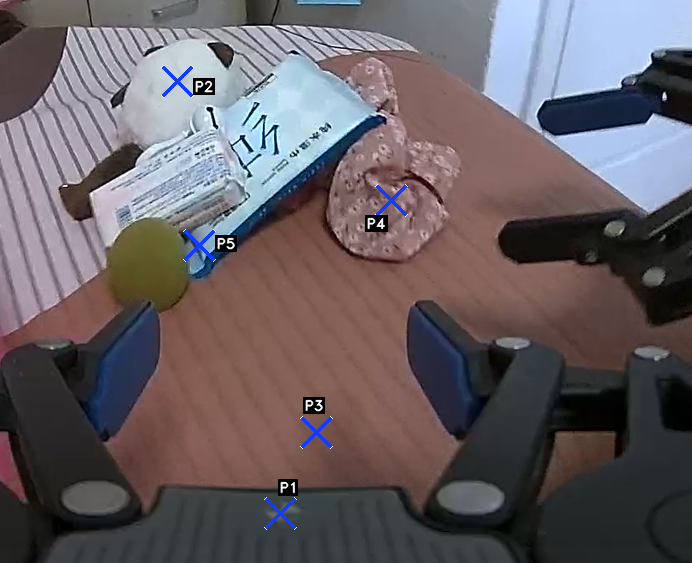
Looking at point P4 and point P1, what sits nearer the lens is point P1.
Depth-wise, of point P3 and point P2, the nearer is point P3.
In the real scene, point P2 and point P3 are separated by 211mm, point to point.
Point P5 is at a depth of 326mm.
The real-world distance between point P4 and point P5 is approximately 103mm.
